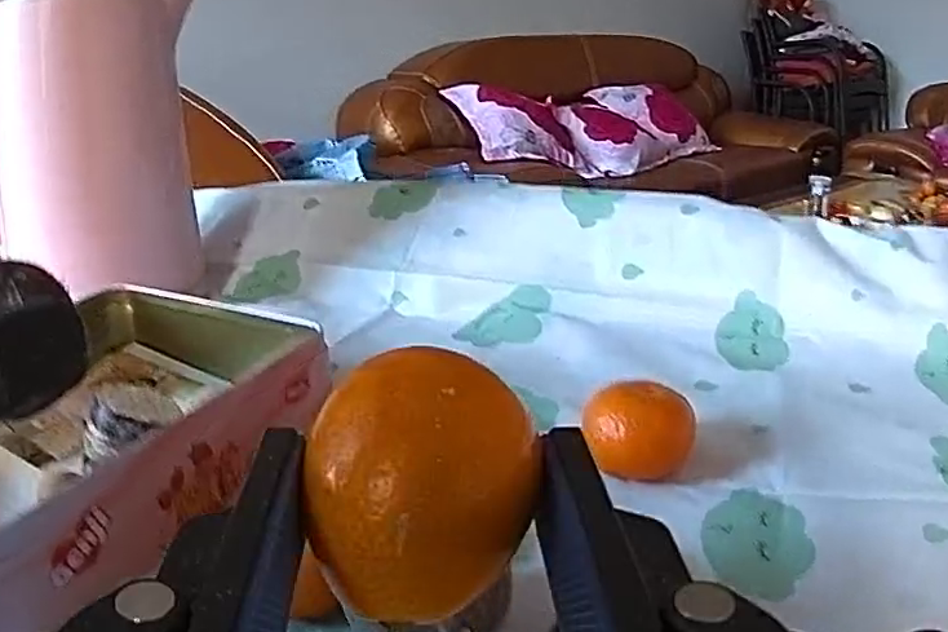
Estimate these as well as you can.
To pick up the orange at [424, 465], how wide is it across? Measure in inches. approx. 1.3 inches
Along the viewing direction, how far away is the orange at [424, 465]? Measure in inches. approx. 4.0 inches
